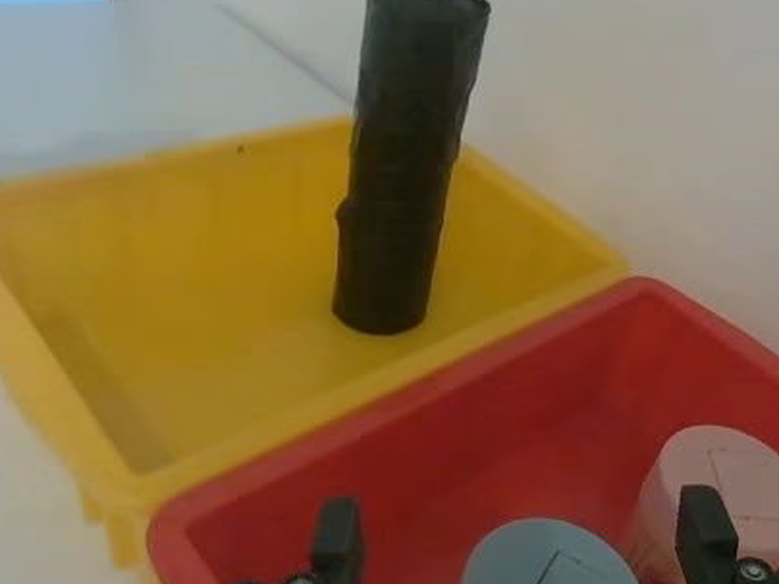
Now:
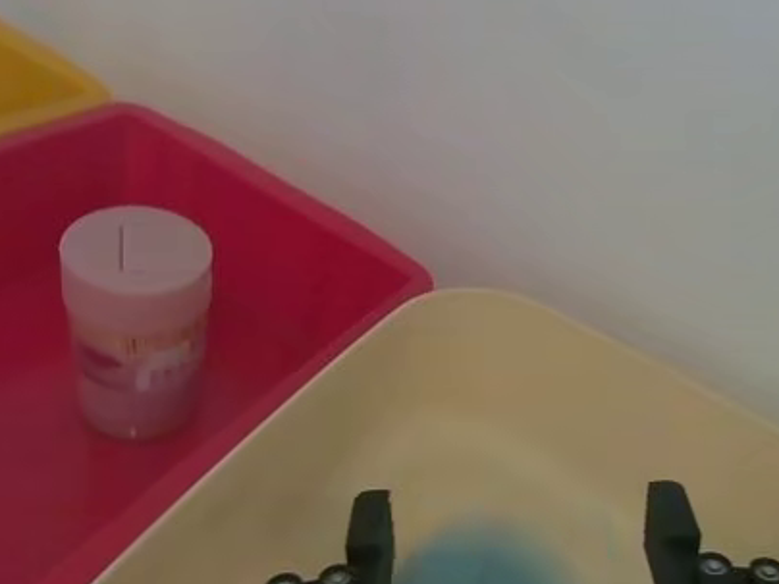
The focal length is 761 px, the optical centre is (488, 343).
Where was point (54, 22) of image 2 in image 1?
[531, 169]
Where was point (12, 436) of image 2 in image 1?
out of view
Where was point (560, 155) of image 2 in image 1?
out of view
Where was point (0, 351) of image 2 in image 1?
hidden
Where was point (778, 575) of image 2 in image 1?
on the gripper
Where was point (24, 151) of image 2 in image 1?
[568, 335]
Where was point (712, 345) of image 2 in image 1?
out of view
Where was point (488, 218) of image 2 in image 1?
out of view
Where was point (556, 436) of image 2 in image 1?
out of view
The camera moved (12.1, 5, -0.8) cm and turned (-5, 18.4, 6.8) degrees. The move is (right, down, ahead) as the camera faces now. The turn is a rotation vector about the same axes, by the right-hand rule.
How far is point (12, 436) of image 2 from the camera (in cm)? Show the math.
In image 1: out of view, so can't triangulate
Depth by eye ~ 28.0 cm
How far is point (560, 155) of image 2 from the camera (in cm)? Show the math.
In image 1: out of view, so can't triangulate
Depth by eye ~ 34.7 cm
